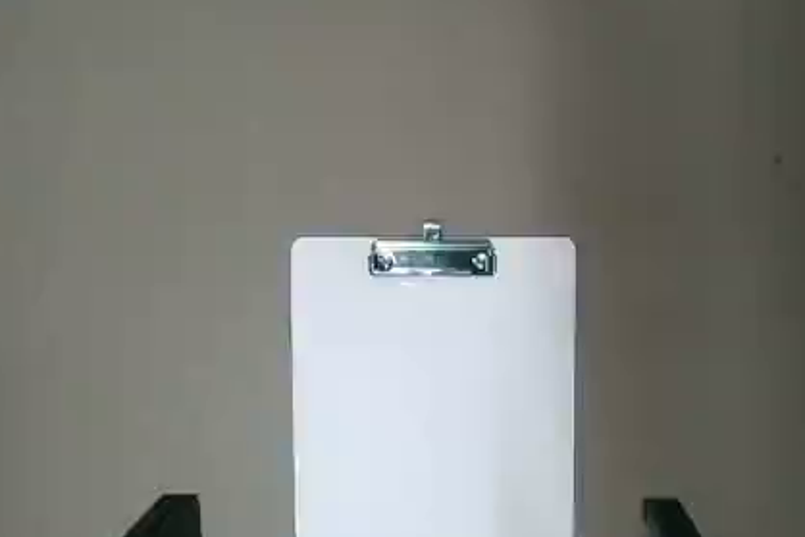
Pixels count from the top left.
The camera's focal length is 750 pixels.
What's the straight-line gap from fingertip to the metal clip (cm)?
43.6
